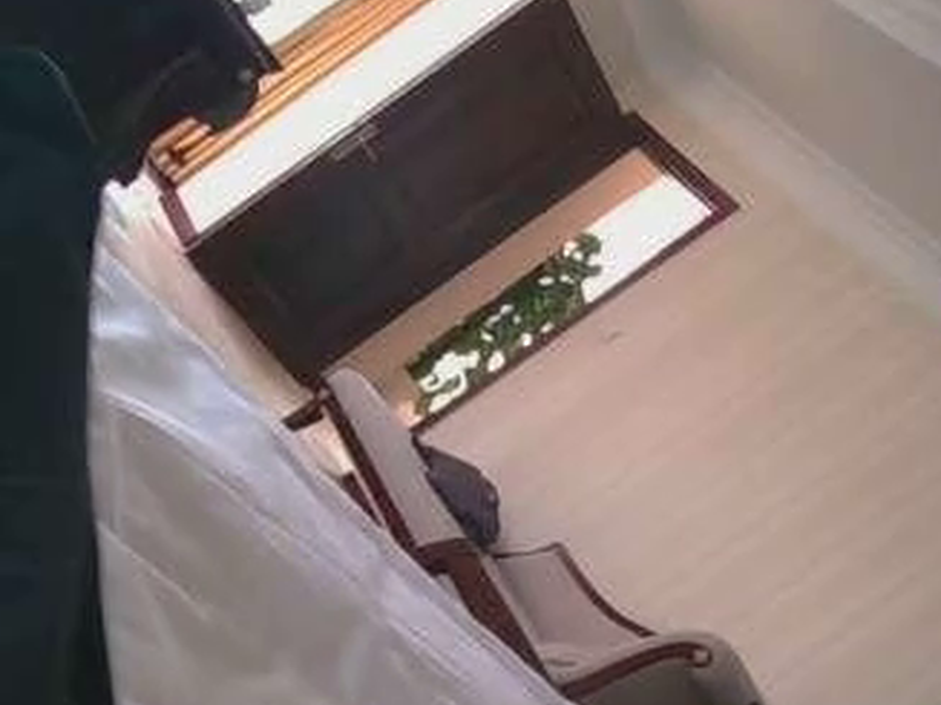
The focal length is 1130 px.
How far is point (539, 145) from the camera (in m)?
5.219
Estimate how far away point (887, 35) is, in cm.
360.4
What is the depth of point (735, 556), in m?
4.045
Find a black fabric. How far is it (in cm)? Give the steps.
Pixel: (461, 484)
Opposite edges: (434, 446), (500, 537)
Size in the image = sqrt((500 - 434)^2 + (537 - 446)^2) = 112 px
Physical size ≈ 42.1 cm
Distance = focal length * physical size / size in the image = 1130 * 42.1 / 112 = 424.8 cm
